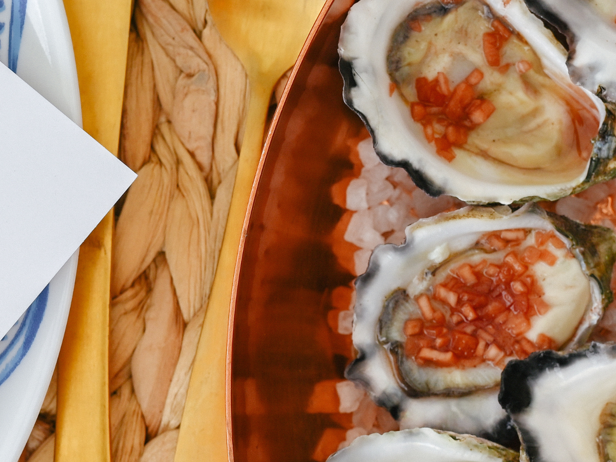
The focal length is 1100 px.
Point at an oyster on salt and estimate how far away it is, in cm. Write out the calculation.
Location: (473, 309)
Opposite edges: (360, 383), (604, 228)
Apparent span = sqrt((604 - 360)**2 + (383 - 228)**2) = 289 px
Real span ~ 7.2 cm
Depth = focal length * real span / apparent span = 1100 * 7.2 / 289 = 27.4 cm
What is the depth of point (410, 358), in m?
0.277
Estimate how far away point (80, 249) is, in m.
0.271
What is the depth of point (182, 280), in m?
0.279
